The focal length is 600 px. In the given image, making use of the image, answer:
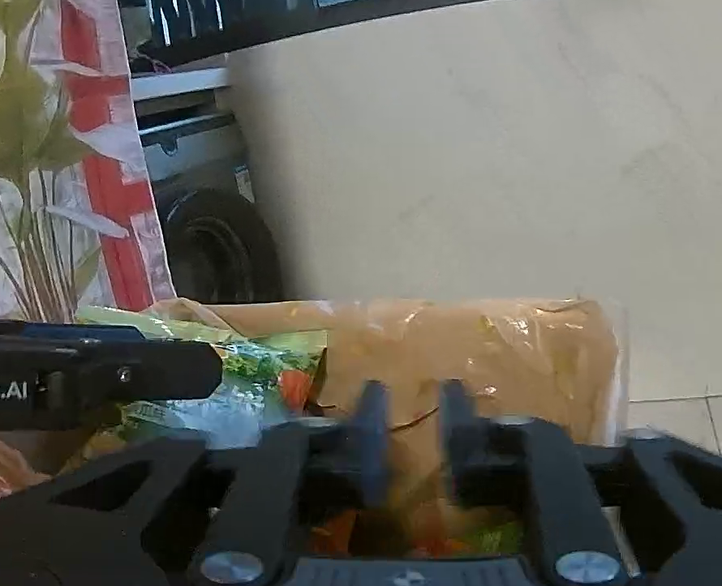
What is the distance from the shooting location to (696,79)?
3.479 feet

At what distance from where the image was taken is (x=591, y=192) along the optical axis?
4.023ft

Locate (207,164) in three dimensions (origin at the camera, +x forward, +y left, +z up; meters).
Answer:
(1.332, 0.354, 0.289)

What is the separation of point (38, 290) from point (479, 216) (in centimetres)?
95.4

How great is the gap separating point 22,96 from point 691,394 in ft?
4.825

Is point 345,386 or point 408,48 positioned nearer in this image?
point 345,386

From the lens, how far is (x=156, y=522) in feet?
0.224

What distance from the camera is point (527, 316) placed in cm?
29.3

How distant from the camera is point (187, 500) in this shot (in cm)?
7.8

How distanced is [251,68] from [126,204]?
760 millimetres

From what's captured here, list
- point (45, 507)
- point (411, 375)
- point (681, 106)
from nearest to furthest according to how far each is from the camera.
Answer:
point (45, 507)
point (411, 375)
point (681, 106)

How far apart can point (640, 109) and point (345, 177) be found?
69.1 cm

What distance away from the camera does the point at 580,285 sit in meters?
1.307

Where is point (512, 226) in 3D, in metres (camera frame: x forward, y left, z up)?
(1.316, -0.337, 0.147)

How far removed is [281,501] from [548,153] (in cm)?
127.3

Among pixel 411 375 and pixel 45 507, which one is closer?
pixel 45 507

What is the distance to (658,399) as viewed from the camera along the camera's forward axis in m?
1.334

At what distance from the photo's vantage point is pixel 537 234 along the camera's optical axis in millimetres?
1302

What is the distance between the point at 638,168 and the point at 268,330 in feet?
3.503

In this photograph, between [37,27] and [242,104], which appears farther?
[242,104]

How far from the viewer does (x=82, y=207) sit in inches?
28.66

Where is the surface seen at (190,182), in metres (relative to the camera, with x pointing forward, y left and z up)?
(1.272, 0.375, 0.236)

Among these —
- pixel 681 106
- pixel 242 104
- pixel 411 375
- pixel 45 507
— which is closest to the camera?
pixel 45 507
